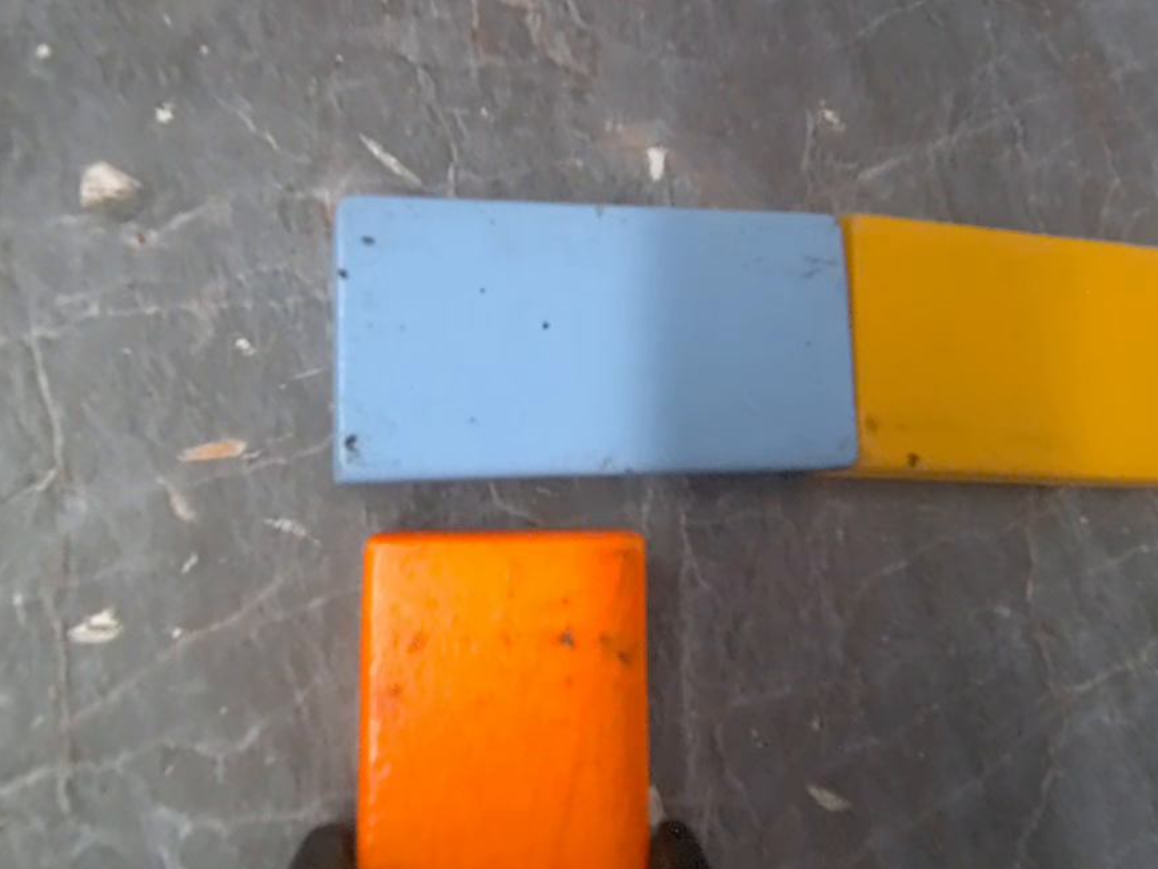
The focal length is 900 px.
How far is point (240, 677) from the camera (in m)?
0.10
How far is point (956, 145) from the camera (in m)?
0.13
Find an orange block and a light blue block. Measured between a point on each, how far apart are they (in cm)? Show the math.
Orange block: pixel (504, 699), depth ≈ 8.7 cm
Light blue block: pixel (590, 339), depth ≈ 9.9 cm
Gap across the image ≈ 3.5 cm
Depth gap = 9.9 − 8.7 = 1.2 cm
Distance = √(gap across the image² + depth gap²) = √(3.5² + 1.2²) = 3.7 cm
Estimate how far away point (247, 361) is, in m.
0.10
